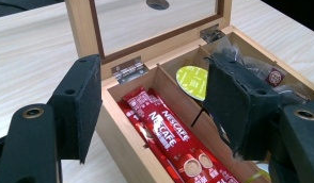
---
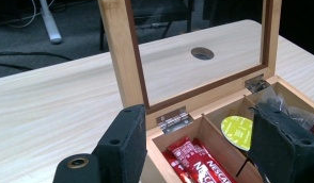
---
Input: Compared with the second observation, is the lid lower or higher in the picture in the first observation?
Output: higher
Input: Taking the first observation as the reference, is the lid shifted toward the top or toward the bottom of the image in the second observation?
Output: toward the bottom
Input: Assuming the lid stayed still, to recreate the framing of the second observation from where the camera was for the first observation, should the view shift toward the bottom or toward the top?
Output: toward the top
